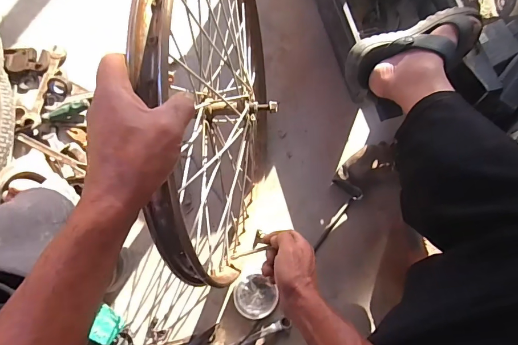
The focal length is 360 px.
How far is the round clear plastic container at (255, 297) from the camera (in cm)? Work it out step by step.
Edges: (255, 273), (255, 320)
True size: about 8.7 cm
Size in the image = 320 - 273 = 47 px
Depth = focal length * true size / size in the image = 360 * 8.7 / 47 = 66.6 cm
